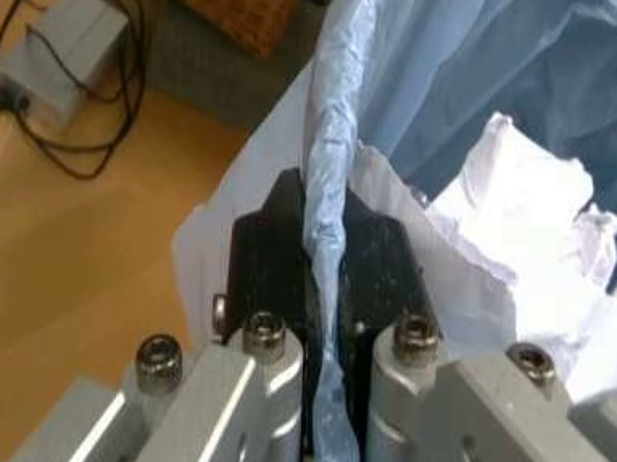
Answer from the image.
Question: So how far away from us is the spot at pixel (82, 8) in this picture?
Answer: 96.0 cm

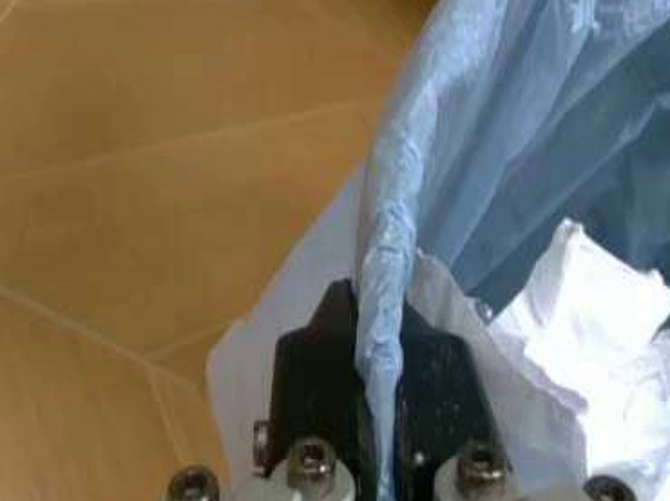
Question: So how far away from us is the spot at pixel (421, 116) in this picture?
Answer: 10.3 cm

